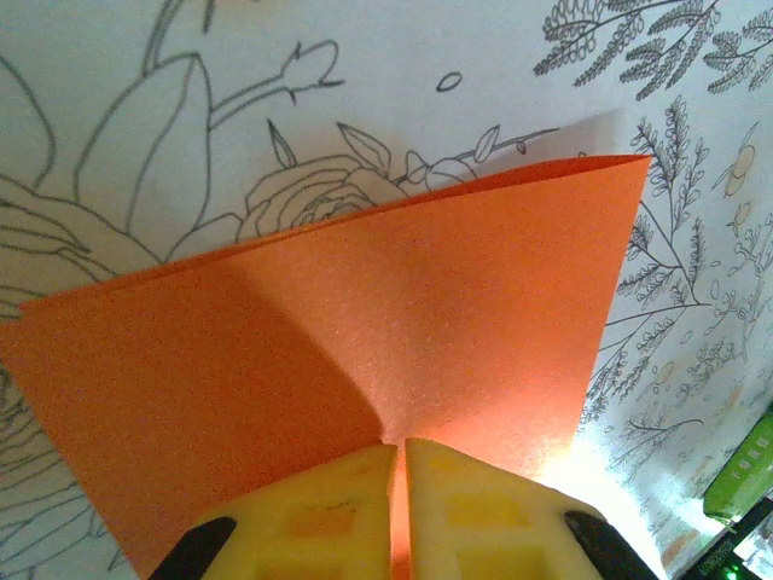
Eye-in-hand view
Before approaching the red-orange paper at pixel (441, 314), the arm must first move 0.007 metres right and 0.033 metres up.
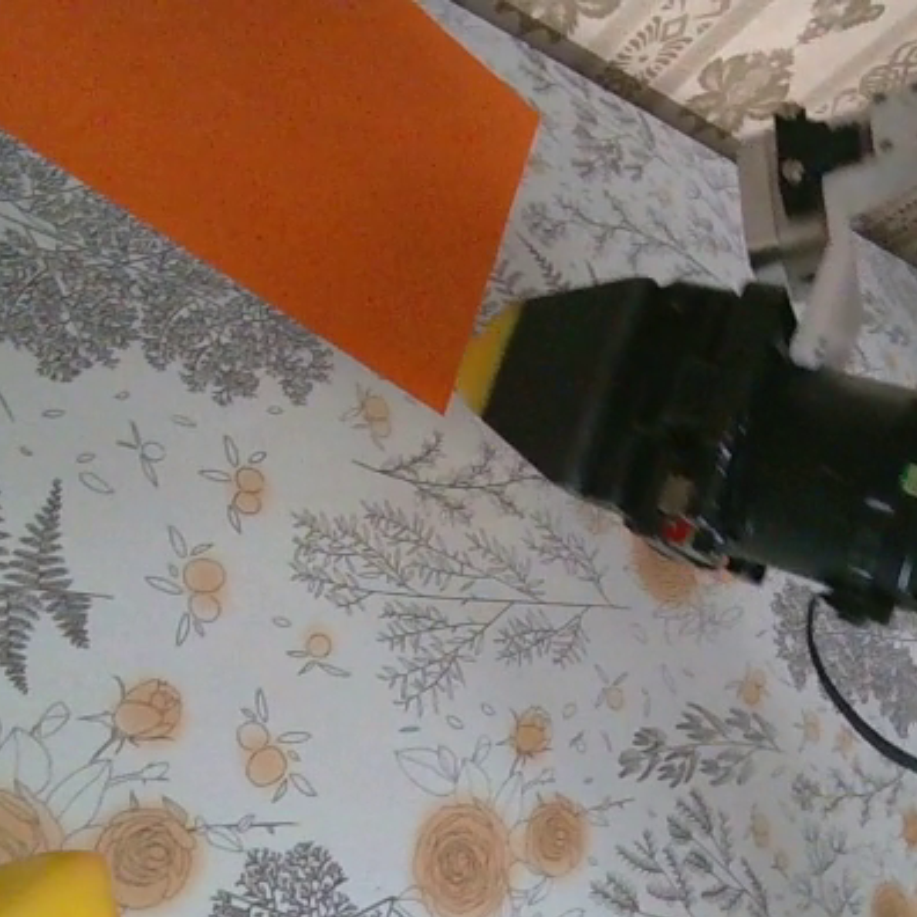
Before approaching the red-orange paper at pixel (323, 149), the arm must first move 0.077 metres left and 0.062 metres up.
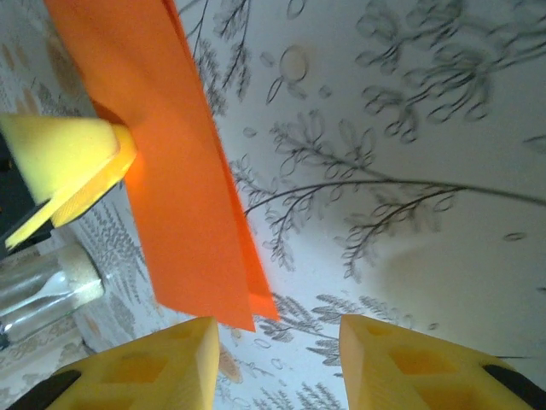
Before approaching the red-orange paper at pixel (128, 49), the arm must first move 0.062 metres left and 0.072 metres up.
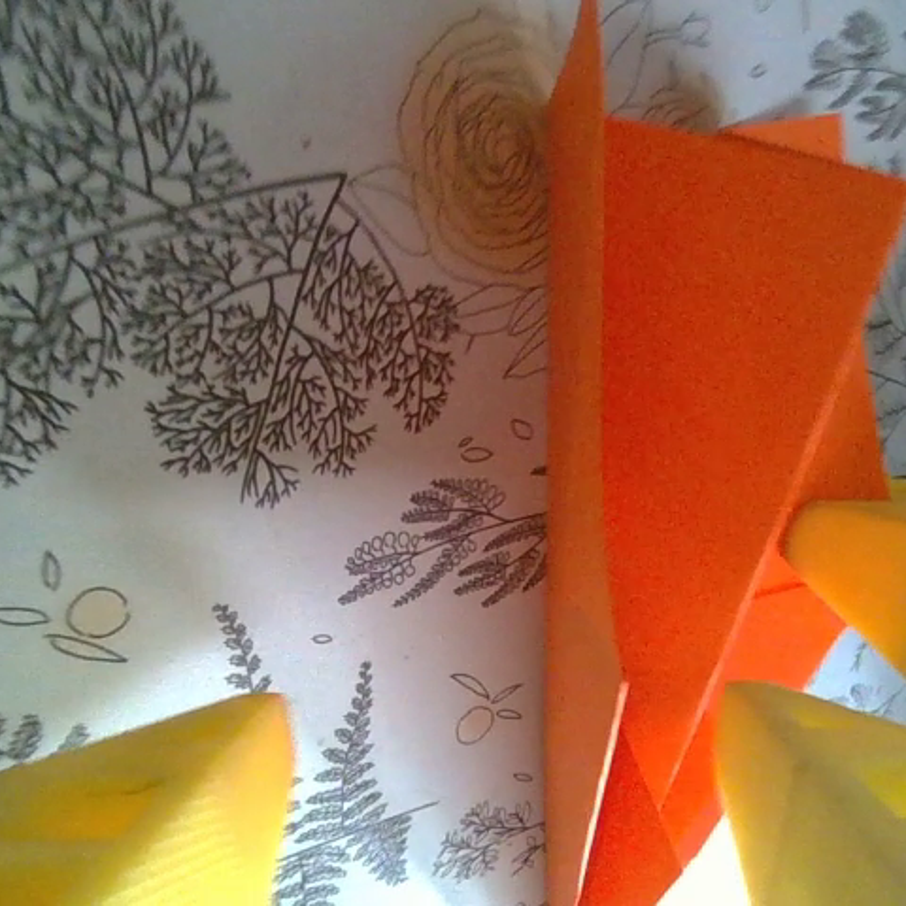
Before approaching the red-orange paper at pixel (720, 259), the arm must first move 0.031 metres right and 0.051 metres up.
